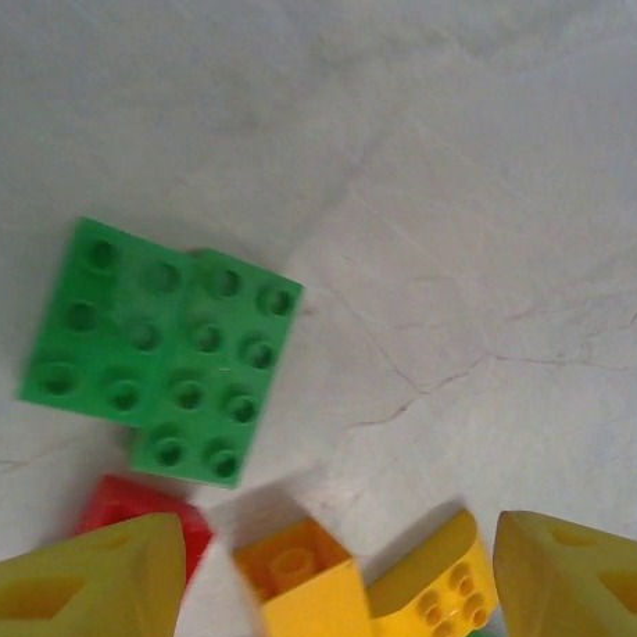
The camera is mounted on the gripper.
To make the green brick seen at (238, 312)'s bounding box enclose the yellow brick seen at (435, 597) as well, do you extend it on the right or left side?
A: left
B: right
B
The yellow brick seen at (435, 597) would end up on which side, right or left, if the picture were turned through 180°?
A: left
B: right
A
